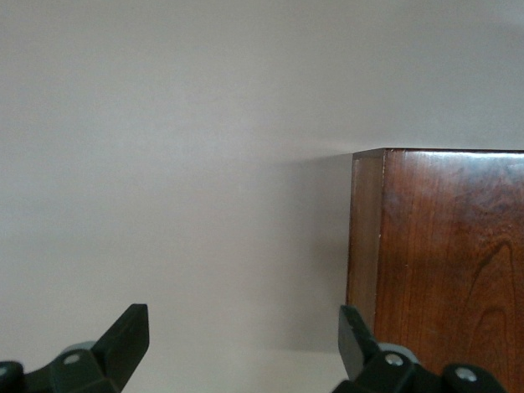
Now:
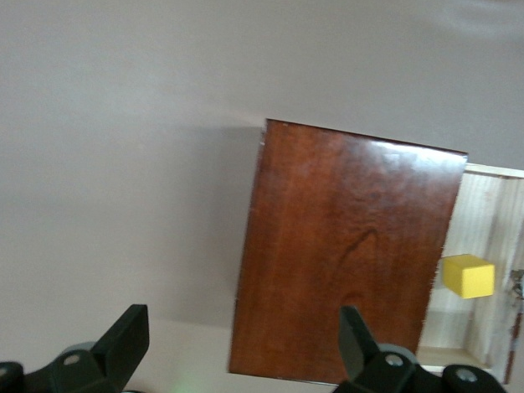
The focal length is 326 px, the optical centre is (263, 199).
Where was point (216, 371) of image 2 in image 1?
out of view
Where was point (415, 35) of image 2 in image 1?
[498, 41]
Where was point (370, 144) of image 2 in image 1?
[491, 157]
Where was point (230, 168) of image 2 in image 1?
[326, 196]
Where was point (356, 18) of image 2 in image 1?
[433, 36]
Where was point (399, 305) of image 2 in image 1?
out of view
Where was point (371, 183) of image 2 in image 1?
[497, 195]
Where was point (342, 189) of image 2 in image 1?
[468, 205]
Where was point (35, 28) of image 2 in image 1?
[142, 96]
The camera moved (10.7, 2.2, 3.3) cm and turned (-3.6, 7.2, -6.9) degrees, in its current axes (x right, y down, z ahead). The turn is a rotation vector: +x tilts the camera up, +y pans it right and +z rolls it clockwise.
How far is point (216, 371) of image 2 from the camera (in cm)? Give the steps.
Match in image 1: out of view, so can't triangulate
Depth ~ 67.6 cm
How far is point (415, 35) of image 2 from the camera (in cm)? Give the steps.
Match in image 1: (498, 41)
Lens distortion: small
Corrected for the turn = (498, 41) rotated by (3.6, -7.2, 6.9) degrees = (463, 55)
Shift in x = 463 - 415 = 48 px
Pixels from centre = 463 - 263 = 200 px
Depth = (focal length * move right - pixels from centre * move ahead) / shift = (326 * 10.7 - 200 * 3.3) / 48 = (3488.2 - 660) / 48 = 2828.2 / 48 = 58.9 cm
